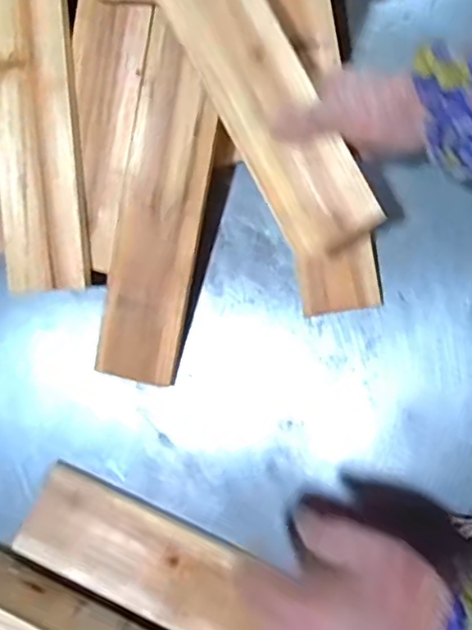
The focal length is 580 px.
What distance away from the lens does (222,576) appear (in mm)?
584

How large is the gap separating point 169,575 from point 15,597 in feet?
0.413

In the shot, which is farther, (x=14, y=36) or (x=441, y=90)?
(x=14, y=36)

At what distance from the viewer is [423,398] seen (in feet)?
1.900

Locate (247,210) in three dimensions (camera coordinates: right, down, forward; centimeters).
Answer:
(1.3, -11.2, 60.7)

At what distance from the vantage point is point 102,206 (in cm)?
57.6

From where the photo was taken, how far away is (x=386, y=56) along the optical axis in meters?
0.590

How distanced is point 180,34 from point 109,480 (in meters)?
0.418

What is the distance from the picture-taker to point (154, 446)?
0.611 m

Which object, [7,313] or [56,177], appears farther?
[7,313]

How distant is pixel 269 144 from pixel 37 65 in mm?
257

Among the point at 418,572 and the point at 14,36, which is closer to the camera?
the point at 418,572

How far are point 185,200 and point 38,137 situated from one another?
0.156 m

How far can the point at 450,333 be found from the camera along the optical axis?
57.8 centimetres

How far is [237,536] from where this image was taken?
1.947 feet

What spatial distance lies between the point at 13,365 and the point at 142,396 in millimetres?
143

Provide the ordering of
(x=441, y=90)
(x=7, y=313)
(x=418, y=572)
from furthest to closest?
(x=7, y=313) > (x=418, y=572) > (x=441, y=90)

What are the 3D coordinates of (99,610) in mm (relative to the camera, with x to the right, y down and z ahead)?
(-117, 258, 601)

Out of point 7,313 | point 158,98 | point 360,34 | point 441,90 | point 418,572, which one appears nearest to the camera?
point 441,90

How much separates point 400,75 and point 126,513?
1.695ft

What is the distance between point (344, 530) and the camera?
46.3 cm

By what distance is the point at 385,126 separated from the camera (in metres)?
0.423

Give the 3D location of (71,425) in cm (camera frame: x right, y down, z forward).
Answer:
(-16.0, 10.4, 63.7)
